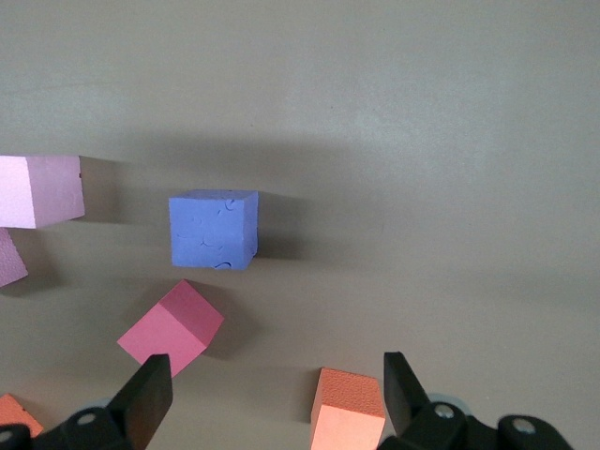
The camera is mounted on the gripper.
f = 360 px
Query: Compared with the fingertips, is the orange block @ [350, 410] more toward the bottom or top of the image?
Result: Bottom.
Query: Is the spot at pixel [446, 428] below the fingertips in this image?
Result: Yes.
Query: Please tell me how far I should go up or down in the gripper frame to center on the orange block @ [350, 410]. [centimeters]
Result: Down 12.5 cm.
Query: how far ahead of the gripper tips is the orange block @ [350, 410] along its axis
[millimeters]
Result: 150 mm.
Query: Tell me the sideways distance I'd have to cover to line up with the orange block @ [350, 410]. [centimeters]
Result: Right 5.6 cm.
